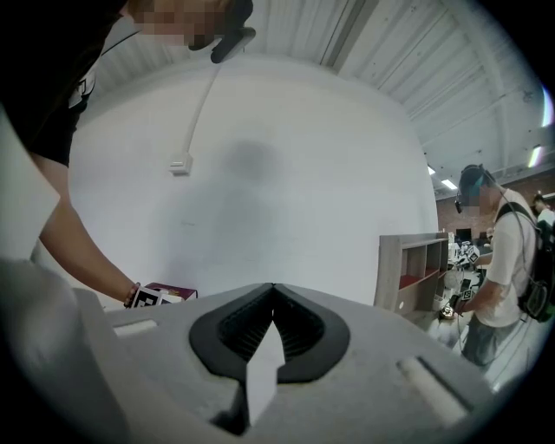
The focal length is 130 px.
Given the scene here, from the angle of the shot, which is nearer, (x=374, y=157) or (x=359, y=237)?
(x=359, y=237)

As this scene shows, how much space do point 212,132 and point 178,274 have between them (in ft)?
2.12

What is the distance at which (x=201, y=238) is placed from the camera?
46.9 centimetres

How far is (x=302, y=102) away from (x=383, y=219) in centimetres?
78.7

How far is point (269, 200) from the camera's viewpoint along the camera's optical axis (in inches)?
20.27

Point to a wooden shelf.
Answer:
[415,268]

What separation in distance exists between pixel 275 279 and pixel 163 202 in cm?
57.3

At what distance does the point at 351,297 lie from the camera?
509mm

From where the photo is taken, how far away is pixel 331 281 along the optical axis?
1.667 ft

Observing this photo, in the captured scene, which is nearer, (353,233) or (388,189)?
(353,233)

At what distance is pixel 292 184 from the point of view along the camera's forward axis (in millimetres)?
533

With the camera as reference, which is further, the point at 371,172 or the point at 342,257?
the point at 371,172

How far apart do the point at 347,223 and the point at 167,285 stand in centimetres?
82.9

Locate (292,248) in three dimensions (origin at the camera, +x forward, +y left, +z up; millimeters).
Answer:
(506, -68, -116)

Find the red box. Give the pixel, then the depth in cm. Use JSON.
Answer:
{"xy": [180, 290], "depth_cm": 41.8}

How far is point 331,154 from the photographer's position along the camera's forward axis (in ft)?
1.88

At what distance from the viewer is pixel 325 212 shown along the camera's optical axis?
0.54 meters

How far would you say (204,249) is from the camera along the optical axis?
1.530 ft

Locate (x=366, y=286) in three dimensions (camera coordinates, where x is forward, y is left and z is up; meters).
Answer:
(0.523, -0.444, -0.331)
